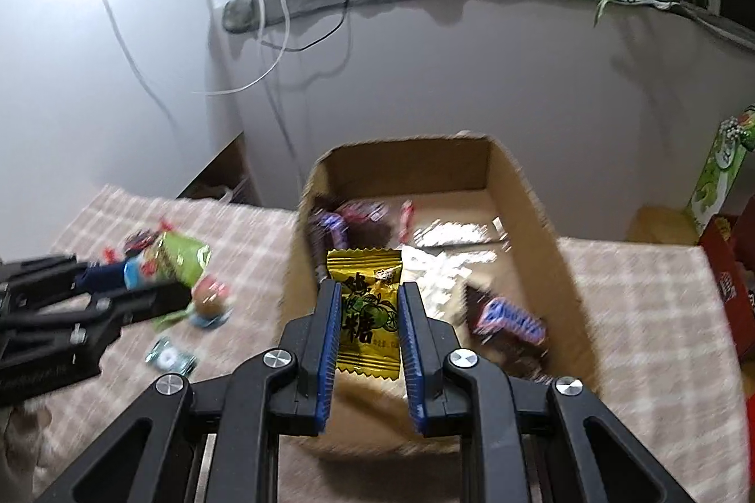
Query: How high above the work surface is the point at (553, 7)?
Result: 140mm
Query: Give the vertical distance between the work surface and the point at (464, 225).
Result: 0mm
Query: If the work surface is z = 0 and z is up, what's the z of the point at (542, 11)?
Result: 131mm
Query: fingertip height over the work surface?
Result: 113mm
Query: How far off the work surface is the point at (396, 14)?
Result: 112mm
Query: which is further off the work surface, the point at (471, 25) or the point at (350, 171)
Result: The point at (471, 25)
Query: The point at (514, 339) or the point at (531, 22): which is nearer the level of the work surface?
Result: The point at (514, 339)
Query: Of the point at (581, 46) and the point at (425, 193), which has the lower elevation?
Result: The point at (425, 193)
